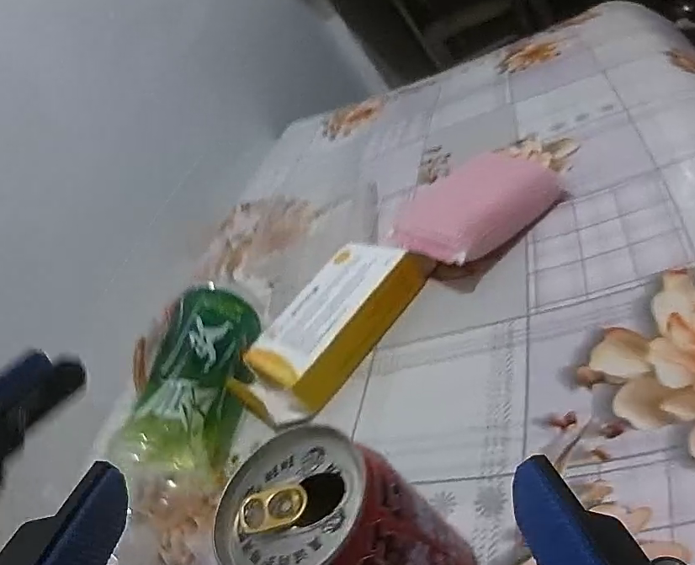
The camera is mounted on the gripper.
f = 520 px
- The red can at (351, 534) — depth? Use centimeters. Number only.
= 12.7
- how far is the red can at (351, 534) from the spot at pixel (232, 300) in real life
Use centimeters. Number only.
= 27.9
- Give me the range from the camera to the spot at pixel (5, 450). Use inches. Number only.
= 6.4
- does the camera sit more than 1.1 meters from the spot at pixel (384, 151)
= No
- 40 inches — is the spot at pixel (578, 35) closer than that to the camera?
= Yes
